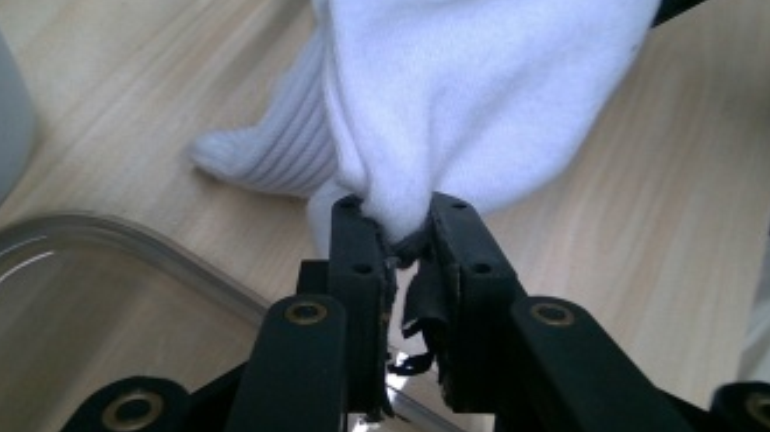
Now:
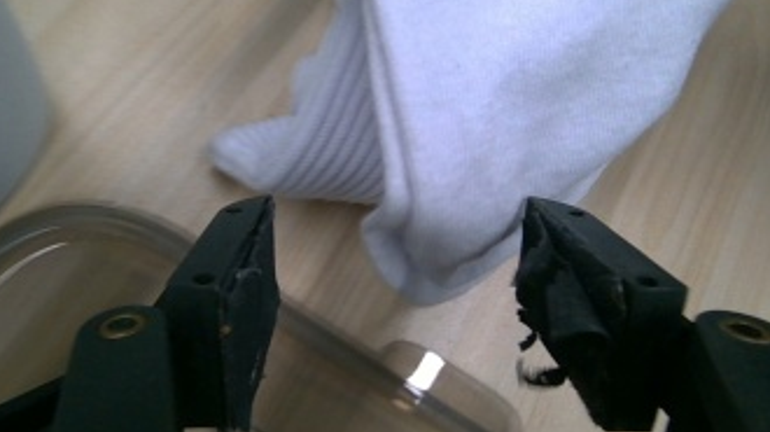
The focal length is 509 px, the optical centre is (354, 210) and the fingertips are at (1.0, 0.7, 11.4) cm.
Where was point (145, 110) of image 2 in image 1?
[129, 122]
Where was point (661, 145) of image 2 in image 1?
[614, 156]
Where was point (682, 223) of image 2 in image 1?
[633, 227]
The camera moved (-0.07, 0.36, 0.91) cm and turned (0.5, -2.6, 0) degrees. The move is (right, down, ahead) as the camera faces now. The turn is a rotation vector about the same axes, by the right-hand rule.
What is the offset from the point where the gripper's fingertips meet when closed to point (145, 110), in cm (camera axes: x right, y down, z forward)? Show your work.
In image 1: (129, 122)
Lens distortion: small
Without the rotation = (129, 122) rotated by (-0.5, 2.6, 0) degrees = (156, 128)
Disparity in y = 128 - 110 = 18 px
Pixels from centre = 128 - 210 = -82 px
Depth = (focal length * move down - pixels from centre * move ahead) / disparity = (509 * 0.36 - (-82) * 0.91) / 18 = (183.24 - (-74.62)) / 18 = 257.86 / 18 = 14.3 cm
Right of the camera = (x - centre x) * depth / focal length = (145 - 354) * 14.3 / 509 = -5.9 cm
Down from the camera = (y - centre y) * depth / focal length = (110 - 210) * 14.3 / 509 = -2.8 cm
From the fingertips = (right, down, depth) - fingertips = (-5.9, -2.8, 14.3) - (1.0, 0.7, 11.4) = (-6.9, -3.5, 2.9) cm
Between the fingers? no
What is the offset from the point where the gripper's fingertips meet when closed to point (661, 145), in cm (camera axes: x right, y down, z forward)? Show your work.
In image 1: (614, 156)
Lens distortion: small
Without the rotation = (614, 156) rotated by (-0.5, 2.6, 0) degrees = (644, 159)
Disparity in x = 644 - 661 = -17 px
Pixels from centre = 644 - 354 = 290 px
Depth = (focal length * move right - pixels from centre * move ahead) / disparity = (509 * (-0.07) - 290 * 0.91) / (-17) = (-35.63 - 263.9) / (-17) = -299.53 / (-17) = 17.6 cm
Right of the camera = (x - centre x) * depth / focal length = (661 - 354) * 17.6 / 509 = 10.6 cm
Down from the camera = (y - centre y) * depth / focal length = (145 - 210) * 17.6 / 509 = -2.2 cm
From the fingertips = (right, down, depth) - fingertips = (10.6, -2.2, 17.6) - (1.0, 0.7, 11.4) = (9.6, -2.9, 6.2) cm
Between the fingers? no
